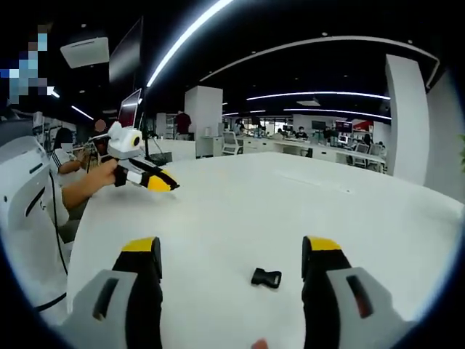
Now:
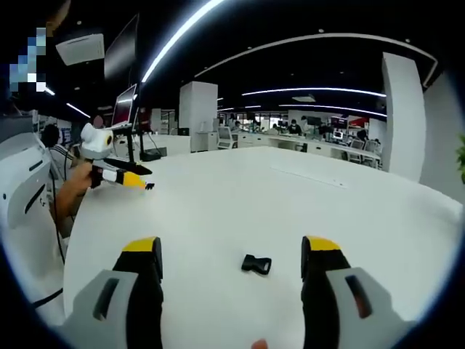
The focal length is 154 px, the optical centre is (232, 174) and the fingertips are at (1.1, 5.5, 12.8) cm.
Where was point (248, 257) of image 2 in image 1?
[257, 271]
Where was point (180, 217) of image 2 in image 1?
[186, 225]
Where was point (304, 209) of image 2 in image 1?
[311, 218]
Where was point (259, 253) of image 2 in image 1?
[268, 267]
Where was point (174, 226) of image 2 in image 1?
[179, 234]
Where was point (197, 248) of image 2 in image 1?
[205, 259]
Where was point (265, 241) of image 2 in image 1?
[272, 253]
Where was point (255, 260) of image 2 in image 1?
[265, 274]
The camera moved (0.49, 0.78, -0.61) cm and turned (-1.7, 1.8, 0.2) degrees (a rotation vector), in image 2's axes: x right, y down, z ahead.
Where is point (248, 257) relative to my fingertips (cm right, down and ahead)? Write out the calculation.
In image 1: (257, 271)
Lens distortion: too large to triangulate
Depth ≈ 15.0 cm
Right of the camera ≈ 1.8 cm
Down from the camera ≈ 9.2 cm
Offset = (right, down, depth) - fingertips = (1.8, 9.2, 15.0) - (1.1, 5.5, 12.8) = (0.7, 3.7, 2.2) cm
Between the fingers? no
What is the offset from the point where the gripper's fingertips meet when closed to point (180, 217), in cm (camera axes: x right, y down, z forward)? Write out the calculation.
In image 1: (186, 225)
Lens distortion: small
With the camera's turn undone = (186, 225) rotated by (1.7, -1.8, -0.2) degrees = (181, 221)
Shift in y = 221 - 217 = 4 px, too small to triangulate
Depth ≈ 23.3 cm
Right of the camera ≈ -8.4 cm
Down from the camera ≈ 7.0 cm
Offset = (right, down, depth) - fingertips = (-8.4, 7.0, 23.3) - (1.1, 5.5, 12.8) = (-9.5, 1.5, 10.5) cm
Between the fingers? no
